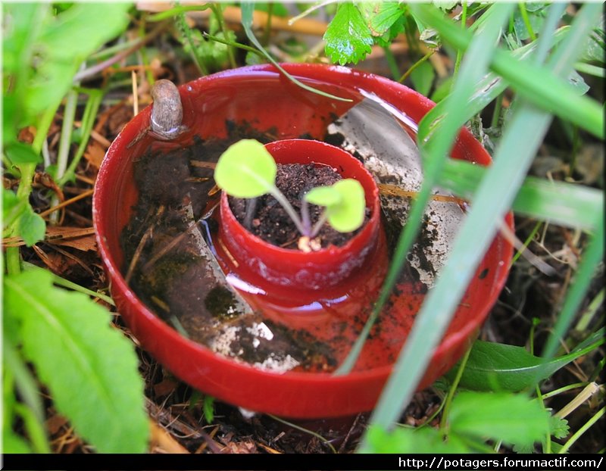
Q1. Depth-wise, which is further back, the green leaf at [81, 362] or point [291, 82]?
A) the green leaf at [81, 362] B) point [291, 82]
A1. B)

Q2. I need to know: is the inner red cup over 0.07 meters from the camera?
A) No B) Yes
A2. B)

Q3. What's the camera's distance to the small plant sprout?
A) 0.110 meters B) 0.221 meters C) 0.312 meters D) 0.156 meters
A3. D)

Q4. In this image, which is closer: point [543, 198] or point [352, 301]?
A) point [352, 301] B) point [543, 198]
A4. B)

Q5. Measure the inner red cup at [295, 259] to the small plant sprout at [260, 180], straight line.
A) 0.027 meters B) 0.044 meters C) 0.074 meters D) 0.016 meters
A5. D)

